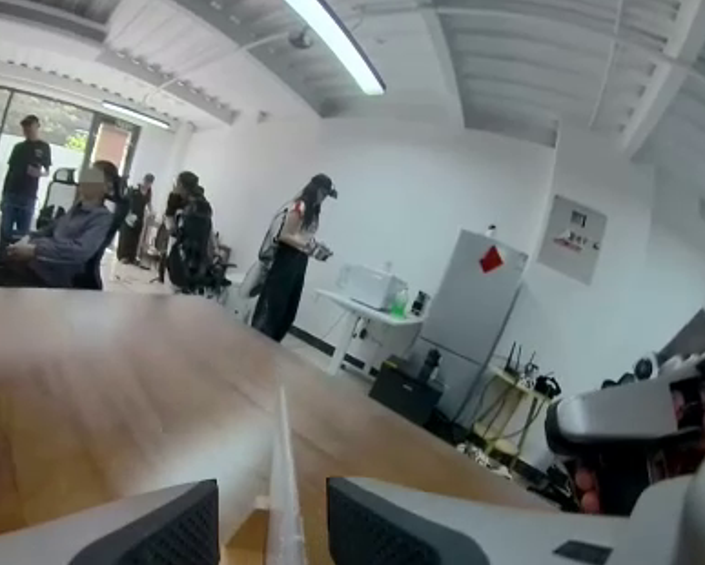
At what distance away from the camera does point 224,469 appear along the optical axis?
197 mm

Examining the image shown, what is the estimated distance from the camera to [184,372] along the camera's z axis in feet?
1.060

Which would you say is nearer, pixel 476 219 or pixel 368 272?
pixel 368 272

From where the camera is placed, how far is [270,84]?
11.005ft

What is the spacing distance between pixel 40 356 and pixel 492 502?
64.3 centimetres

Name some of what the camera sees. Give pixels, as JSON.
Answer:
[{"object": "thin translucent card", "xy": [285, 445]}]

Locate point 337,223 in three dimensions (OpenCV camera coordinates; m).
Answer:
(-0.164, -0.727, 3.454)

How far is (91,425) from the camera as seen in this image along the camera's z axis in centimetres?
15.8

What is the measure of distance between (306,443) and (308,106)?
4039 mm

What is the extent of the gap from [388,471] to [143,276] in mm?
4255

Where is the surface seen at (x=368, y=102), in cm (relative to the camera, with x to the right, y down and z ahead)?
(30.2, -230.1, 344.6)

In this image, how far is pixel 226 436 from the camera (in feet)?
0.794

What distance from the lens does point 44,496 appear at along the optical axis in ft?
0.243

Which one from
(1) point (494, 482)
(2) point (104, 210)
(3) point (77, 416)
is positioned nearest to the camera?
(3) point (77, 416)

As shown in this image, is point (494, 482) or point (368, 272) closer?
point (494, 482)

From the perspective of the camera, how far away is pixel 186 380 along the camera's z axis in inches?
12.11

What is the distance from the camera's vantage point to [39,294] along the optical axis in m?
0.324

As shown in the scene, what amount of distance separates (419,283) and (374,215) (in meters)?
0.934
